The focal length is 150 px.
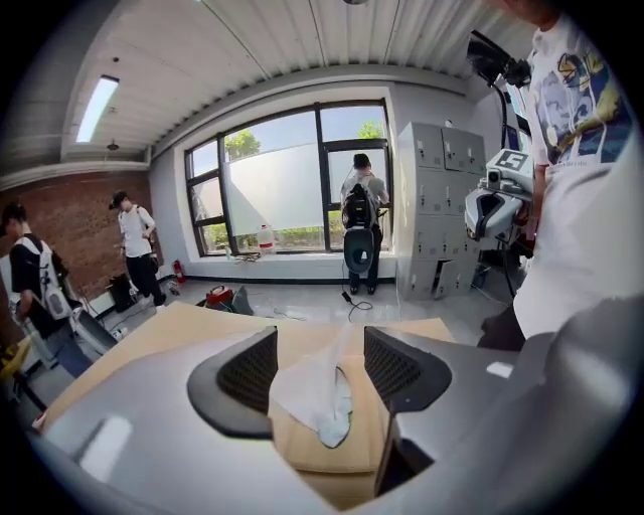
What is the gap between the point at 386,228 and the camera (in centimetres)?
206.7

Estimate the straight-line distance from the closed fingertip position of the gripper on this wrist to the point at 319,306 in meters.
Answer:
1.657

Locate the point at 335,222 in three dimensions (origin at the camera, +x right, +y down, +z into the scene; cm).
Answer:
(20.1, -46.5, 214.7)

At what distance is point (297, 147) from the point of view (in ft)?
6.261

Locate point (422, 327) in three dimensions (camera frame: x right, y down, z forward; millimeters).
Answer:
(265, 191, 336)

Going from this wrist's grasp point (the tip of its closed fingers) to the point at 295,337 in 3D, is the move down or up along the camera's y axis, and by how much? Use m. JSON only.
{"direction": "down", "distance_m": 0.161}

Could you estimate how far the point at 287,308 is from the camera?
168.4cm

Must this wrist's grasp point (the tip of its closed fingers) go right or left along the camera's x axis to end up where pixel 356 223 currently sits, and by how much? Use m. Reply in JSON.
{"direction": "right", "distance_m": 0.348}

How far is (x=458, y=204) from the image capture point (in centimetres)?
117.7

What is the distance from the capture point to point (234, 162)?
6.803ft

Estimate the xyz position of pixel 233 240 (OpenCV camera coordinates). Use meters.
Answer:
(-1.556, -0.252, 2.476)

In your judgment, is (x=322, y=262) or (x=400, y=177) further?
(x=322, y=262)

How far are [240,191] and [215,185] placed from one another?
59.3cm

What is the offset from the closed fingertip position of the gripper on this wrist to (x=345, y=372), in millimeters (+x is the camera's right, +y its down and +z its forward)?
(40, 182, 147)

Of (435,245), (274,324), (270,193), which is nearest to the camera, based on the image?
(274,324)

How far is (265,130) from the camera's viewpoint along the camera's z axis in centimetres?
186.9

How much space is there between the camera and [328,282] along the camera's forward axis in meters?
2.120

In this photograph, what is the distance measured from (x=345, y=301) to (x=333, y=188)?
151.1 centimetres

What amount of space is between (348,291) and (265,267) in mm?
1260

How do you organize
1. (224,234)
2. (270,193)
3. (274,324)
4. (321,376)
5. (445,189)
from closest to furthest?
(321,376) → (274,324) → (445,189) → (270,193) → (224,234)

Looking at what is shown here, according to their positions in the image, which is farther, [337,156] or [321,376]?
[337,156]

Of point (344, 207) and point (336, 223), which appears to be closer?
point (344, 207)

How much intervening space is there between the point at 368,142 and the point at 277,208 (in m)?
1.626

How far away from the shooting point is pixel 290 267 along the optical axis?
2136mm

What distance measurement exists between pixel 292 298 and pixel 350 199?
1351mm

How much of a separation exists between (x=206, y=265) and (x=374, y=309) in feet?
9.192

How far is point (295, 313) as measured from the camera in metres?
1.594
